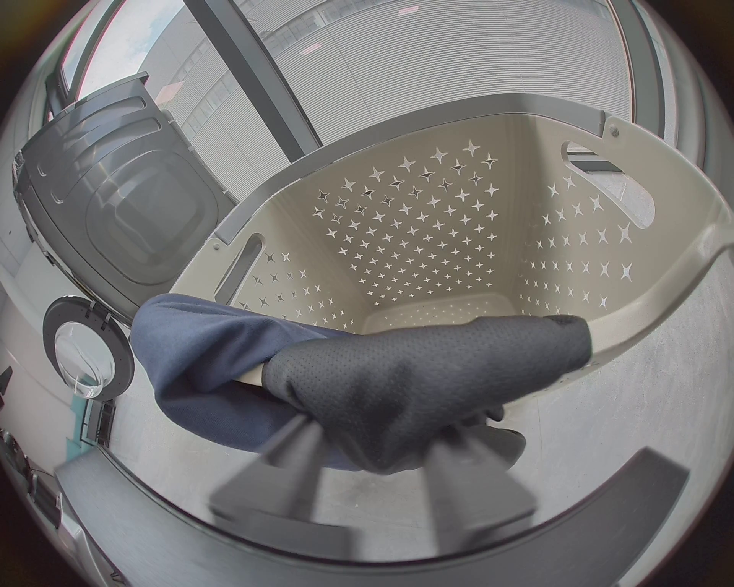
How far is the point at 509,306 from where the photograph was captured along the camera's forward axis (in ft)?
1.103

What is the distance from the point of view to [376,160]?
0.217m

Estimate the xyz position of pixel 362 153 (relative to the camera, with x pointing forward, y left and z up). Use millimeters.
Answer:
(212, 5, 169)

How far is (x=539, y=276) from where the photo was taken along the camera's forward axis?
221 mm

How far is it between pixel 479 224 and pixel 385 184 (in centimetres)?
15.0

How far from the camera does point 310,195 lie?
258 mm

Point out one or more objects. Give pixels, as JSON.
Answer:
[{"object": "black garment", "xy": [413, 374]}]

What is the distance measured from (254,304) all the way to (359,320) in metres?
0.249

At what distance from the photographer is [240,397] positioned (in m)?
0.080

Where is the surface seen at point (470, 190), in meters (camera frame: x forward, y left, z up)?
(0.226, -0.136, 0.134)

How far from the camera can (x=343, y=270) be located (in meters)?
0.361

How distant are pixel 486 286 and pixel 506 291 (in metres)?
0.042

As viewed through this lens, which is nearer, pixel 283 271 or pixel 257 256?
pixel 257 256

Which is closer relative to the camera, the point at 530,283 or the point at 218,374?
the point at 218,374

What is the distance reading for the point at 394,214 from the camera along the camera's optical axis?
27.4 centimetres

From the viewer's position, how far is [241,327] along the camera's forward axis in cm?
7.9

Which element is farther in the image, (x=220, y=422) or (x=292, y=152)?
(x=292, y=152)

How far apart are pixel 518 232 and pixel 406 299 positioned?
0.256m
